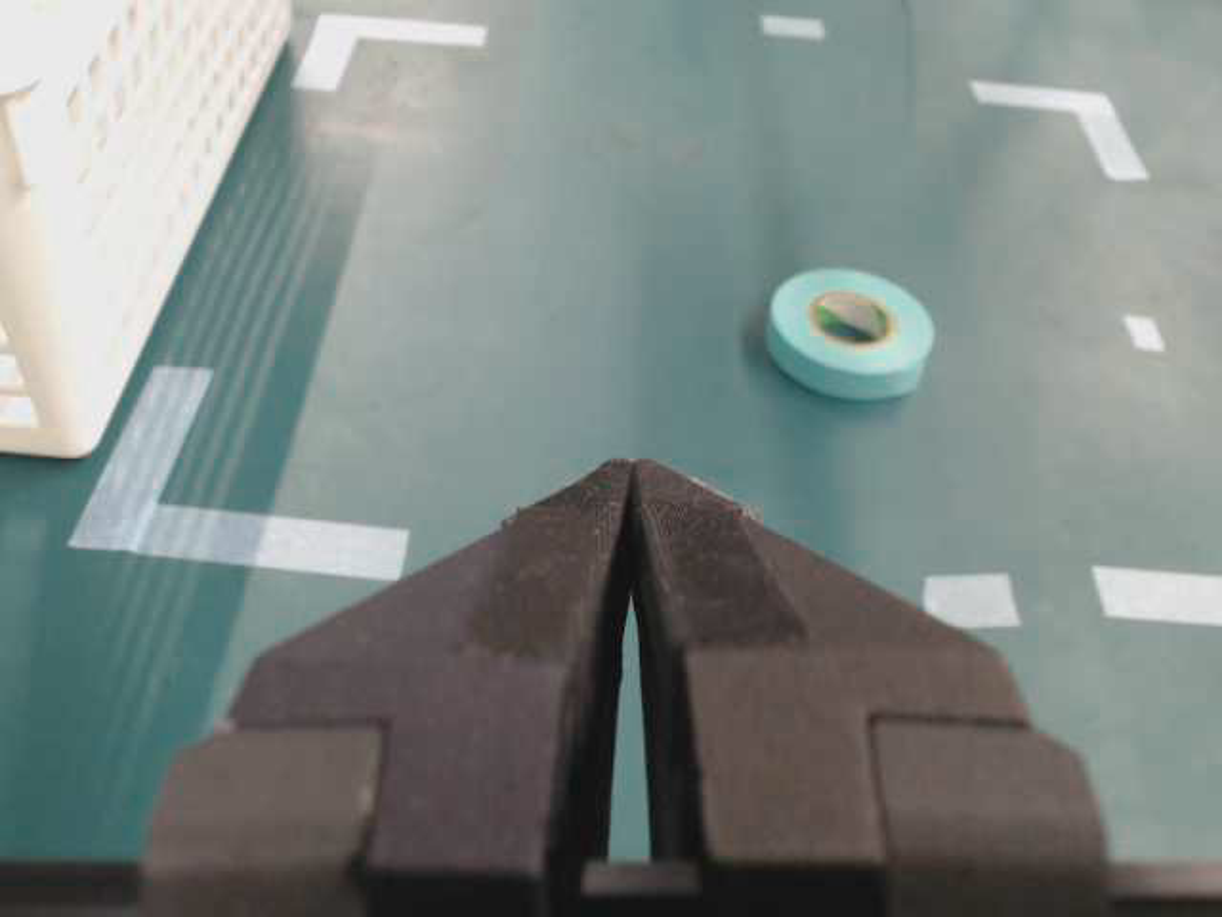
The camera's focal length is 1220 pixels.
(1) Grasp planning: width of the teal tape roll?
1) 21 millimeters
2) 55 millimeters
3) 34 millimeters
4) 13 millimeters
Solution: 2
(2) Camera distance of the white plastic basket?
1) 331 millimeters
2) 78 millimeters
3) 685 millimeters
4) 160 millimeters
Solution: 1
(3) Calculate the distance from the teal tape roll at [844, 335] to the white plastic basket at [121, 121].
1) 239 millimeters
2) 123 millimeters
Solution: 1
